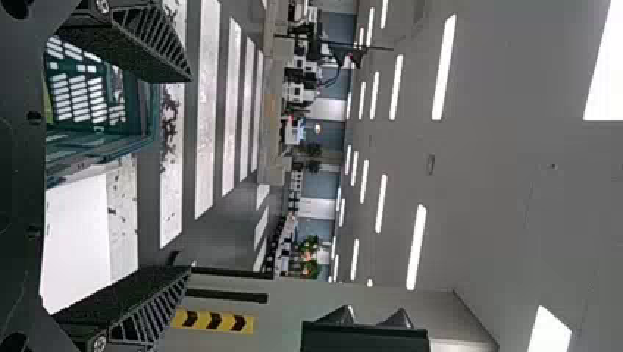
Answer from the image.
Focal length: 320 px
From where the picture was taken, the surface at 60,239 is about 51.5 centimeters away.
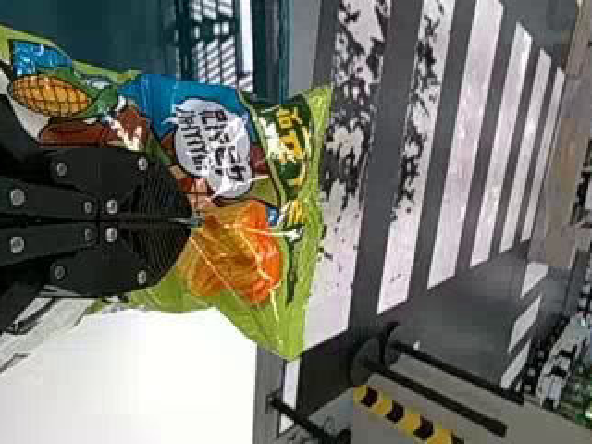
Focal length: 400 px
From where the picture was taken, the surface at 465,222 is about 343.1 centimeters away.
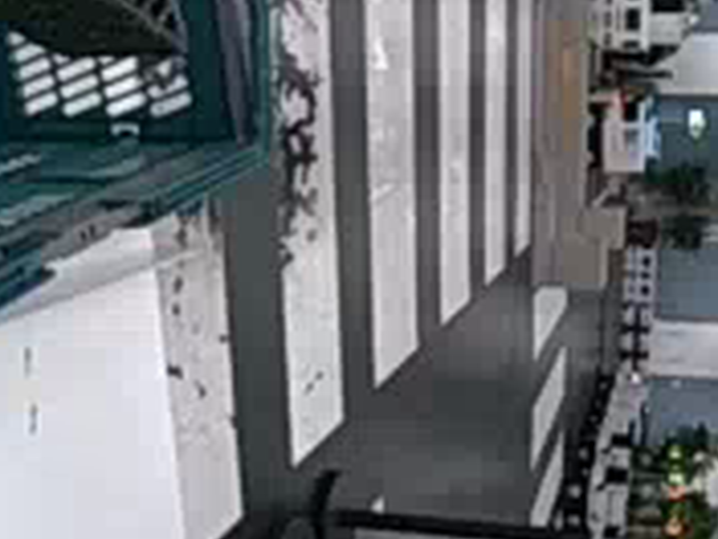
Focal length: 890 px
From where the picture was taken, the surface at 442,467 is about 436.3 centimeters away.
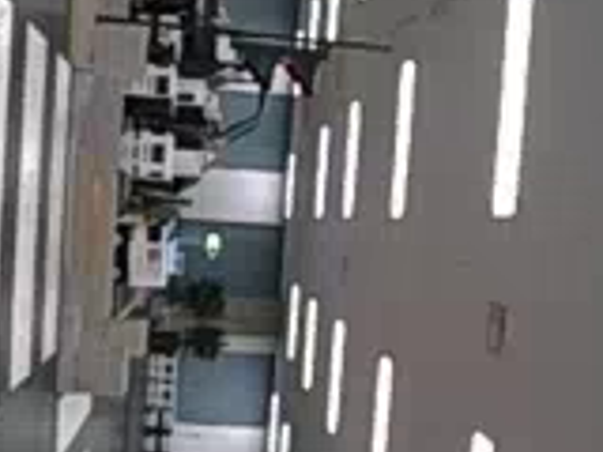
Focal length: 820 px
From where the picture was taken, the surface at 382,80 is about 764.3 centimeters away.
